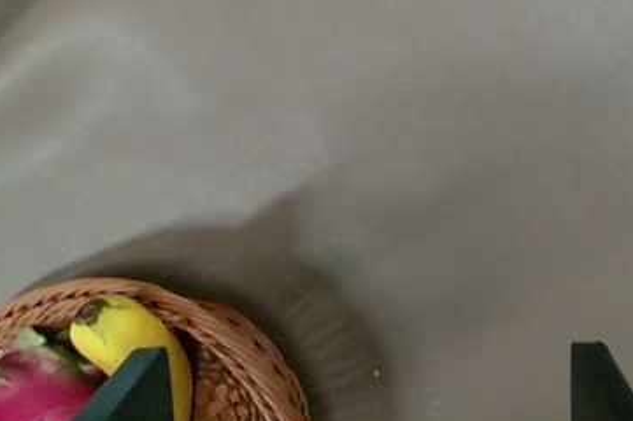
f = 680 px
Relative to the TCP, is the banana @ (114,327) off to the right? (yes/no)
no
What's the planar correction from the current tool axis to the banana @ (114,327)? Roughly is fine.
Move the gripper 14 cm left and 7 cm down.
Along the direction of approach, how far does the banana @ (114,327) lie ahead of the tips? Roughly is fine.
Looks like 18 cm.
